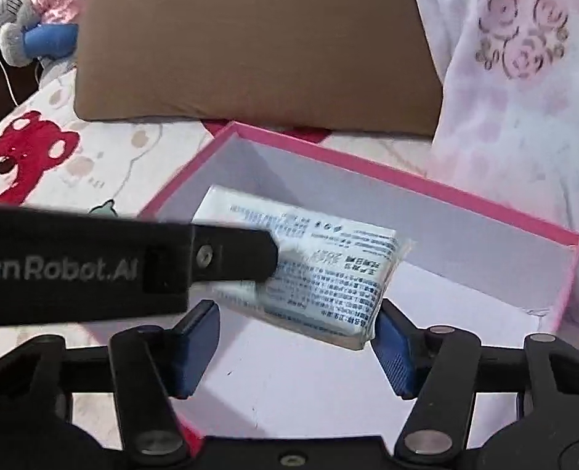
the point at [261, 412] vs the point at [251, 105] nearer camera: the point at [261, 412]
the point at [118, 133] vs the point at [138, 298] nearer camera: the point at [138, 298]
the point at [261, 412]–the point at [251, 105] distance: 33.3 centimetres
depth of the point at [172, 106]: 57.1 centimetres
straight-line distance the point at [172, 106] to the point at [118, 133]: 11.0 centimetres
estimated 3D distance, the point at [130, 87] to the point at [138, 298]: 57.7 centimetres
